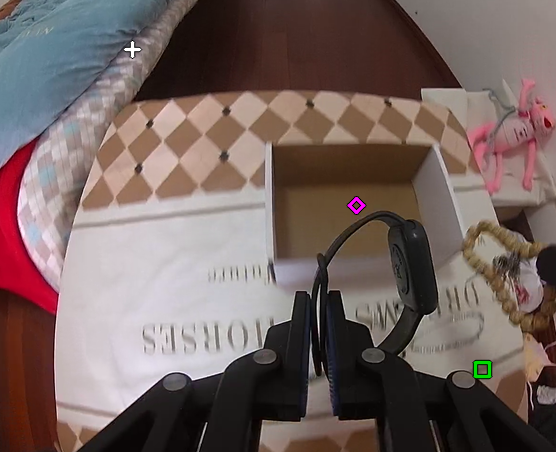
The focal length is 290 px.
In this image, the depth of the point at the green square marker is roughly 23 cm.
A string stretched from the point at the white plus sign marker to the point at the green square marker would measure 82 cm.
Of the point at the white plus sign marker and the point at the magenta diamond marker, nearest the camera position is the point at the magenta diamond marker.
